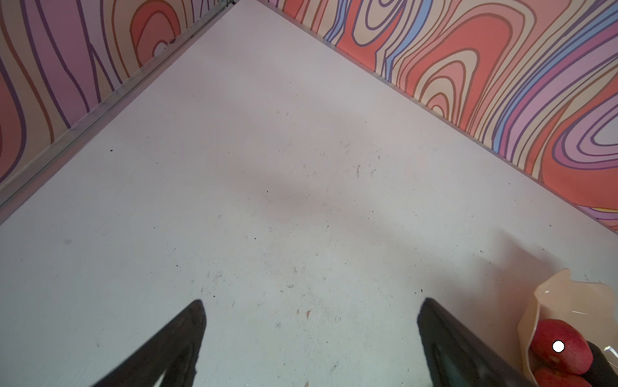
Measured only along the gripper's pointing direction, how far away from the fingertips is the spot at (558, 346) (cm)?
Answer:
10.2
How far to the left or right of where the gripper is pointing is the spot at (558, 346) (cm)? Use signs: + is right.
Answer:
+32.8
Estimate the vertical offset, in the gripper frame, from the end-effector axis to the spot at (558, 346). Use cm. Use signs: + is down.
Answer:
+20.9
